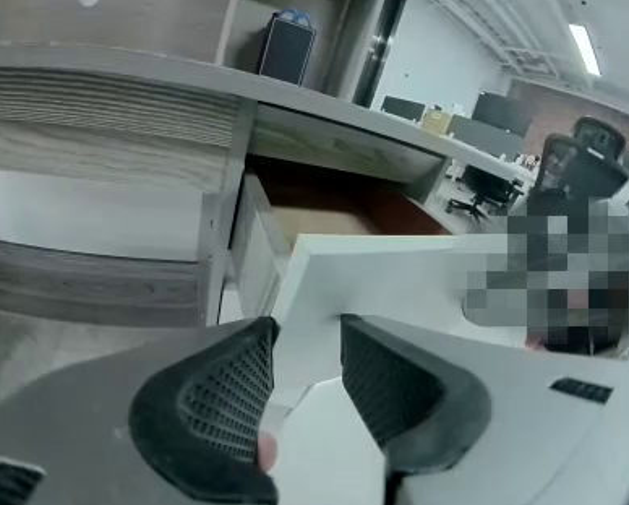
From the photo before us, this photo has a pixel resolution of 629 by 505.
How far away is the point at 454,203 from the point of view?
8.903 feet

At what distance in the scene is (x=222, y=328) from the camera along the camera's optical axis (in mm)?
101

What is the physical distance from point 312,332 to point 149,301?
1.515ft

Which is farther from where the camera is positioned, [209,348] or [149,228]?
[149,228]

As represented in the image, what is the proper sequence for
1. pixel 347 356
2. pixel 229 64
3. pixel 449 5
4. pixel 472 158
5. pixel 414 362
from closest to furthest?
1. pixel 414 362
2. pixel 347 356
3. pixel 472 158
4. pixel 229 64
5. pixel 449 5

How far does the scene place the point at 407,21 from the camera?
2.424 m

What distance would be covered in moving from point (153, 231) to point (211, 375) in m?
0.458

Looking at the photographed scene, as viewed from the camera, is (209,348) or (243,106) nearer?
(209,348)

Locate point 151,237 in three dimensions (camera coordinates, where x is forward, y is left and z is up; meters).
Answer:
(0.436, 0.324, 0.019)

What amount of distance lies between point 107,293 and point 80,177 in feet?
1.354

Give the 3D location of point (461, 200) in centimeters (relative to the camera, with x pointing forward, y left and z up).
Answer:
(284.2, -189.4, 60.6)

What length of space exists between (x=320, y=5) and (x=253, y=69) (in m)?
0.212

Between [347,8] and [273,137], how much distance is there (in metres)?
0.506

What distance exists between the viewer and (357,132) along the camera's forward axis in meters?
0.178

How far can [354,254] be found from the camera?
10.6 centimetres

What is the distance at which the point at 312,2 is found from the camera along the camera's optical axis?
357 millimetres

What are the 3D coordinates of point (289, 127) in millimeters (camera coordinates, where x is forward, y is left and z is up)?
(161, 18, 90)

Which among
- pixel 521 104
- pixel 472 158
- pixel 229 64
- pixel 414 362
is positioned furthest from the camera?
pixel 521 104

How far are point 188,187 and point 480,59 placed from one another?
539.3cm

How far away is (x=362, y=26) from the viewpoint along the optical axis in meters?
0.351

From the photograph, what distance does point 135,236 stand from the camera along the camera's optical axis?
42.0 centimetres

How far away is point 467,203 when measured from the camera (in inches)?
107.18

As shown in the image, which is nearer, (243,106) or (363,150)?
(243,106)
